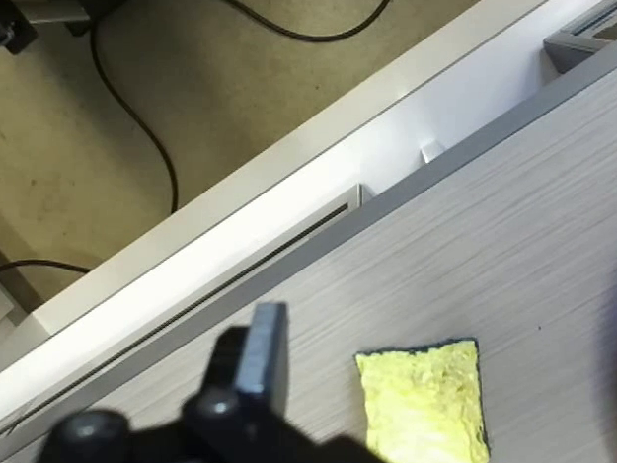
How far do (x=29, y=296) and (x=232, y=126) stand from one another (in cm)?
48.7

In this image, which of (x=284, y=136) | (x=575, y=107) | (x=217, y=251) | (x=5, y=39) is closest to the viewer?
(x=575, y=107)

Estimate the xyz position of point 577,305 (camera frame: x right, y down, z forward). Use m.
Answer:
(0.116, 0.032, 0.306)

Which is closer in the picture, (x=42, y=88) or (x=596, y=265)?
(x=596, y=265)

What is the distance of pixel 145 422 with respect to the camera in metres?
0.341

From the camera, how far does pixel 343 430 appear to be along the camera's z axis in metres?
0.335

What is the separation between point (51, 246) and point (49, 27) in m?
0.383

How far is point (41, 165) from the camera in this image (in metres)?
1.293

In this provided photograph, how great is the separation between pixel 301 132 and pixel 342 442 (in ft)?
3.453

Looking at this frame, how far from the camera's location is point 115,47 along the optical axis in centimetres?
121.8

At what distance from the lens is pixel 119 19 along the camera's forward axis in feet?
3.946

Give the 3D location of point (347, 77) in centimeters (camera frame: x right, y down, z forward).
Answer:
(6.6, -25.4, 119.9)

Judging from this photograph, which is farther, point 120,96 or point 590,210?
point 120,96

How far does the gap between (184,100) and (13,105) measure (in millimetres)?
294

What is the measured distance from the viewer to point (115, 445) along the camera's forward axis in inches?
4.17

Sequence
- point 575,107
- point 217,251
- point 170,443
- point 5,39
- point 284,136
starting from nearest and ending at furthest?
point 170,443
point 575,107
point 5,39
point 217,251
point 284,136

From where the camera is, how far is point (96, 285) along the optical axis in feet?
4.008

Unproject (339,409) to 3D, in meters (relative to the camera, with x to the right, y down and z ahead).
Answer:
(0.014, 0.082, 0.331)

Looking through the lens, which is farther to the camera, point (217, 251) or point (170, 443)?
point (217, 251)

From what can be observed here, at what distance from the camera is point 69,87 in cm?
124.5

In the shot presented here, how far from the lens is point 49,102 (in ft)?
4.124

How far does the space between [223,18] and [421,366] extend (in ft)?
3.257

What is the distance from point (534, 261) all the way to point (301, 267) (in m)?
0.099
